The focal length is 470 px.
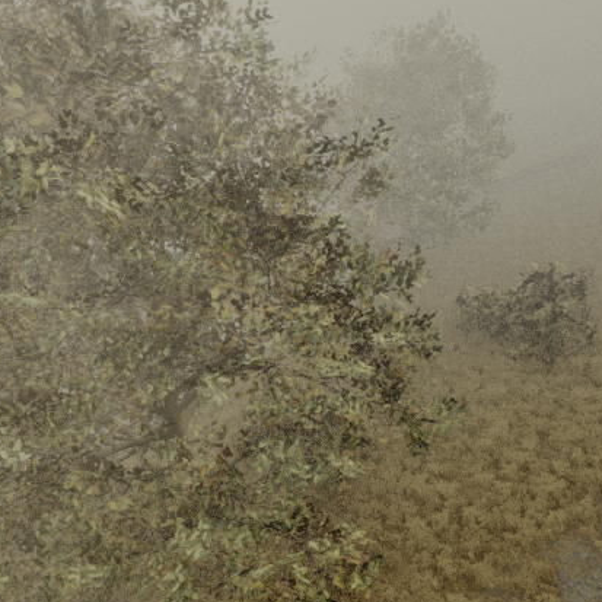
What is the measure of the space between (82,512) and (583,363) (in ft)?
56.6

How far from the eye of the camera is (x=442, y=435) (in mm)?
16405

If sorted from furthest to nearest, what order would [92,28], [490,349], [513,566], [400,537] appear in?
[490,349] → [400,537] → [513,566] → [92,28]

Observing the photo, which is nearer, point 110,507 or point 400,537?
point 110,507

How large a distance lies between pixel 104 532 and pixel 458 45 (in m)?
25.0

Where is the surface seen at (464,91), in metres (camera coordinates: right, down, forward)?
(7.59, -9.84, 21.57)

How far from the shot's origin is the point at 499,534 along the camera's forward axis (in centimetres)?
1274

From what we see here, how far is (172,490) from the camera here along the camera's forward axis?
896cm

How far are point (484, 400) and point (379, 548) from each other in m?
7.21

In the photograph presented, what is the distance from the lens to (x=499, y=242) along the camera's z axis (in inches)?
1220

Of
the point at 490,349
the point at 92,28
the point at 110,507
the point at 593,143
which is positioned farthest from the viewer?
the point at 593,143

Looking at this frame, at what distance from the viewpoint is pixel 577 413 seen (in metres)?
15.9

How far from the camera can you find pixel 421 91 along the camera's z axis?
75.4ft

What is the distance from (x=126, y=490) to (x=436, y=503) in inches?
354

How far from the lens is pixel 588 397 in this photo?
1642 centimetres

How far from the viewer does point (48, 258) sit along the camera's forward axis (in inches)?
327

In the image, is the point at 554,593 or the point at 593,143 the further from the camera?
the point at 593,143

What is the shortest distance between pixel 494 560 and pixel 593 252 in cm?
2017

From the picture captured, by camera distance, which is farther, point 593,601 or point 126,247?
point 593,601
